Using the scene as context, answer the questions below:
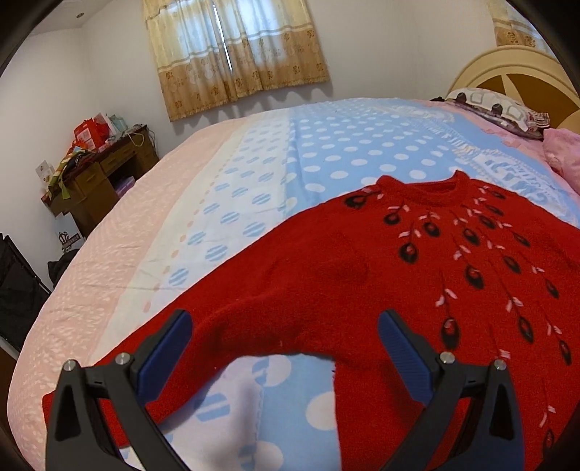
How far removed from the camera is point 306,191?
31.4 centimetres

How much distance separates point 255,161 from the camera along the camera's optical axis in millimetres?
447

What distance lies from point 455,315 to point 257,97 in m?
2.05

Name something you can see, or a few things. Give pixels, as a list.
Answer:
- cream headboard [515,73]

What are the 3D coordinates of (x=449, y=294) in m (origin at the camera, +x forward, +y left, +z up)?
(0.146, -0.140, -0.039)

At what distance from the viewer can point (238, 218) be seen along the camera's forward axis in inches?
11.97

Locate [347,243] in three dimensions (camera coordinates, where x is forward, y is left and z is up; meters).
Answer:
(0.213, -0.064, 0.004)

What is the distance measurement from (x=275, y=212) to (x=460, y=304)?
24.3cm

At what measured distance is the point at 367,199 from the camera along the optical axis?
26.3cm

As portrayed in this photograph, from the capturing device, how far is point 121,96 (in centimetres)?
140.8

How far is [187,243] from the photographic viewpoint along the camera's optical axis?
28.7 centimetres

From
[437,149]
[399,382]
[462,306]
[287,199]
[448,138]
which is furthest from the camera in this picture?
[448,138]

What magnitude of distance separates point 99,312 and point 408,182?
0.48 m

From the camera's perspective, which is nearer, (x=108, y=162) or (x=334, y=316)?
(x=334, y=316)

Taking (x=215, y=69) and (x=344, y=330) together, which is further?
(x=215, y=69)

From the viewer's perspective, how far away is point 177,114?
1.61 metres

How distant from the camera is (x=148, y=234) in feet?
1.08

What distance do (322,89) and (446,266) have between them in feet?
6.44
